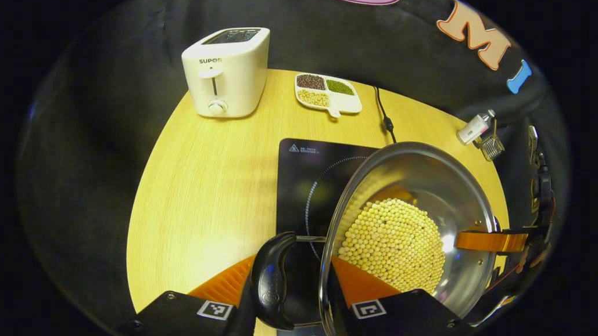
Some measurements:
Checking: how far is point x=176, y=130 from my camera right now? approximately 28.4 cm
Distance between point x=326, y=293 and the white toaster at pixel x=225, y=72 please approximately 31.6 cm
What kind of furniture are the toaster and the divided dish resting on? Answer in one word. Table
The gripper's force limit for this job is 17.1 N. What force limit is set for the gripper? 17.1 N
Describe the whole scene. A gripper is at a shiny metal pot holding many small, round, pale yellow pieces that look like soybeans. Next to the pot is a black cooktop on a light wood-coloured table, along with a white toaster and a divided white dish of beans or grains. The background is dark, with a few colourful letters on it.
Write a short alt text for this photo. A robot gripper at a metal pot of pale yellow beans, beside a black cooktop and a white toaster.
If I drew a straight line from the round wooden table at pixel x=199, y=185 to the steel pot at pixel x=443, y=180, how long would it be? approximately 33.2 cm
